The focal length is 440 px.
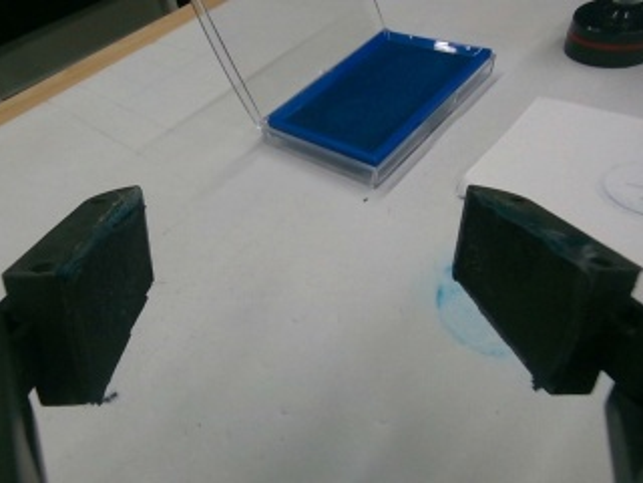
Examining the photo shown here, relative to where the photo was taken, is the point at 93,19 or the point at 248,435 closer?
the point at 248,435

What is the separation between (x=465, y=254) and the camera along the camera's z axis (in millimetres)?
110

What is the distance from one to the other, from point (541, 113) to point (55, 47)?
1726 mm

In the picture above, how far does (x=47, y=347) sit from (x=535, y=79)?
1.033ft

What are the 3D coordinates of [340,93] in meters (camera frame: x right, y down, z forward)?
(0.012, -0.096, 0.286)

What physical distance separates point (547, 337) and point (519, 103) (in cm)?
23.2

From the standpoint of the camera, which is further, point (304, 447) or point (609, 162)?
point (609, 162)

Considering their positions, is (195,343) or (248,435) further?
(195,343)

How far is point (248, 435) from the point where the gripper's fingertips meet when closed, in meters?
0.096

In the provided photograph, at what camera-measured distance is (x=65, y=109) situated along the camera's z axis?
0.349m

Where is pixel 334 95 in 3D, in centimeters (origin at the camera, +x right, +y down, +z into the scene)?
(0.8, -9.4, 28.4)

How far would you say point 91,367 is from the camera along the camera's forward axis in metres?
0.074

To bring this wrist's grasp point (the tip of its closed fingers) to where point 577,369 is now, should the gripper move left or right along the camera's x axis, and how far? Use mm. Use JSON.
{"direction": "right", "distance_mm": 51}

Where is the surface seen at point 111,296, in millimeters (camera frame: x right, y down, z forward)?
(-42, 11, 83)

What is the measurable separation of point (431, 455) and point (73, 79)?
1.546 ft

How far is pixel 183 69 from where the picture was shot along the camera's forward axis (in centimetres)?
37.2

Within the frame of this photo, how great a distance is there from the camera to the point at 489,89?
0.294 m

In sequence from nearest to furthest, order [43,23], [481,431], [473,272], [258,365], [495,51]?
1. [473,272]
2. [481,431]
3. [258,365]
4. [495,51]
5. [43,23]

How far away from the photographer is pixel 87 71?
43.8cm

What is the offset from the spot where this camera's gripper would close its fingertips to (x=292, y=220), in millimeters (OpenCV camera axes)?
(-11, -7, 126)

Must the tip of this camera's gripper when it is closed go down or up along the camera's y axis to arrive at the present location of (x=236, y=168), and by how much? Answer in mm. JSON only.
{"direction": "up", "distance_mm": 41}

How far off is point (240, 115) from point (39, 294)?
0.863 ft

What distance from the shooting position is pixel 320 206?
238 mm

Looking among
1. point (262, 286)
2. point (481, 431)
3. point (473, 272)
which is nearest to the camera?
point (473, 272)

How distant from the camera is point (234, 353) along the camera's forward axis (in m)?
0.184

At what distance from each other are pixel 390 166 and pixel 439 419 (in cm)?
13.5

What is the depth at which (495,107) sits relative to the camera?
0.917 feet
